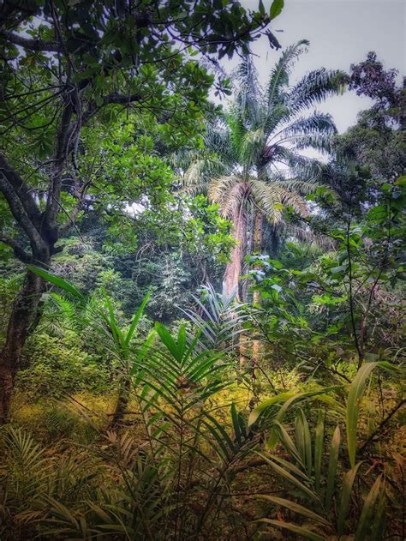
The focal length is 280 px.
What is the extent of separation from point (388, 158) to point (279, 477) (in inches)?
349

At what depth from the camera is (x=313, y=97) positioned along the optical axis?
402 inches

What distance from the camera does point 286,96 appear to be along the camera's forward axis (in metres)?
10.6

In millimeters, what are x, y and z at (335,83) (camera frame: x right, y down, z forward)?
(4336, -6119, 9070)

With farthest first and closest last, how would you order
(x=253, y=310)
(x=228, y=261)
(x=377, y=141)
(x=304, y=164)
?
1. (x=304, y=164)
2. (x=377, y=141)
3. (x=228, y=261)
4. (x=253, y=310)

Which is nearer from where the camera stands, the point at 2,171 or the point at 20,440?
the point at 20,440

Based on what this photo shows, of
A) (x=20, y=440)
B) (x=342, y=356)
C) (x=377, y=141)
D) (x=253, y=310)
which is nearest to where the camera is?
(x=20, y=440)

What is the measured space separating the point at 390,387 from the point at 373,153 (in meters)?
8.29

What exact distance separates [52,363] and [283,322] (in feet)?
11.5

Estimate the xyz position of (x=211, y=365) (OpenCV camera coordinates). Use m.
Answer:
(0.03, 0.41, 1.18)

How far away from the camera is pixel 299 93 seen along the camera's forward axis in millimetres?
10258

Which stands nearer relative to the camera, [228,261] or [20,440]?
[20,440]

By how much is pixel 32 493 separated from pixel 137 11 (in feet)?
7.90

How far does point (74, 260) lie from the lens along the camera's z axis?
883 centimetres

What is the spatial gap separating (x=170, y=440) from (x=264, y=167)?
10.8m

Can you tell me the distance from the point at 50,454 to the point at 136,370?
4.52 ft

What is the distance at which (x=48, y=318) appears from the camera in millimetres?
4980

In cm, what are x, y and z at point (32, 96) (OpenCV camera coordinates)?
(-171, -175, 278)

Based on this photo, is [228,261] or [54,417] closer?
[54,417]

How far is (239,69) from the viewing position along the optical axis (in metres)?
10.4

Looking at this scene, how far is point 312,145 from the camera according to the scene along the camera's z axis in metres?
10.5

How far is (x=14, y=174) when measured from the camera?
261cm

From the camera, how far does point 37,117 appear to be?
2.29m
